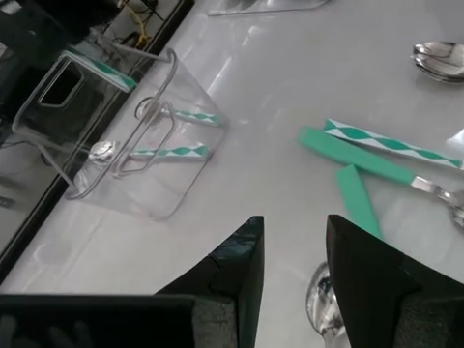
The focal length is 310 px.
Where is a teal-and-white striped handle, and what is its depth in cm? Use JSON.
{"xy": [346, 131], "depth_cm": 28.2}
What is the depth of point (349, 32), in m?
0.343
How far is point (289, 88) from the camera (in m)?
0.351
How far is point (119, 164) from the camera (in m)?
0.439
